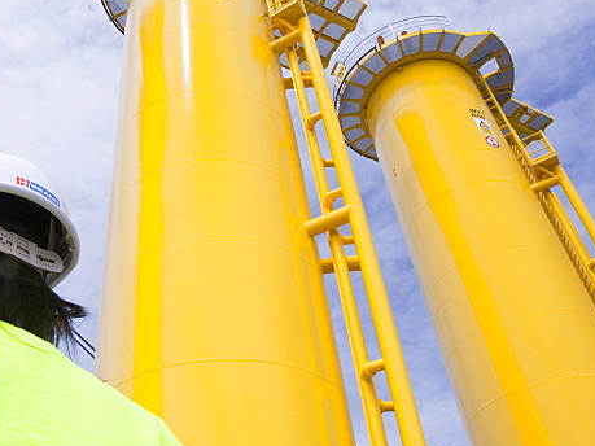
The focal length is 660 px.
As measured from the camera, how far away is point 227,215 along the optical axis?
5955 mm

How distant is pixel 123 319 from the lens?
560 centimetres

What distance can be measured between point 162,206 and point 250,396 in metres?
2.16

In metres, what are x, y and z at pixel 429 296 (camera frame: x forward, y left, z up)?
(13.42, -2.51, -1.43)

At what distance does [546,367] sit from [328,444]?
6.61 m

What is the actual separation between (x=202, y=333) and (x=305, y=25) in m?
4.71

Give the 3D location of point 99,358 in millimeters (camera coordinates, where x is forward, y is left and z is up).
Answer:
(5731, 1781, -1216)

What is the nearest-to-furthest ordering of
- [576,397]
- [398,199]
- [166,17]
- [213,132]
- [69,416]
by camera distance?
[69,416] → [213,132] → [166,17] → [576,397] → [398,199]

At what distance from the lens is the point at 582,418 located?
992cm

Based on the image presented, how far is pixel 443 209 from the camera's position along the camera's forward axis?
43.8 ft

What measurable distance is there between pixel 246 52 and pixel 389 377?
462 cm

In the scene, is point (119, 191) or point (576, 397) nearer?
point (119, 191)

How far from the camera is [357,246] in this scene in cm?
574

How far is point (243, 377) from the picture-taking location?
16.0ft

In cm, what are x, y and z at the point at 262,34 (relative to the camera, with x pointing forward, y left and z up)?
(873, 49, 247)

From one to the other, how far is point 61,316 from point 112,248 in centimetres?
486

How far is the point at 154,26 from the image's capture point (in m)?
8.38

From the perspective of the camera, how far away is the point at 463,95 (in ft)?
50.8

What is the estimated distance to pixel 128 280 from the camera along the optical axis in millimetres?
5817

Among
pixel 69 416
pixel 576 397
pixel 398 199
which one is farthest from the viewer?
pixel 398 199

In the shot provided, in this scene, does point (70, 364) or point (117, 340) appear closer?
point (70, 364)

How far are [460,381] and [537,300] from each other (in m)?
1.97

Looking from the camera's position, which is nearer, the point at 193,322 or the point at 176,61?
the point at 193,322
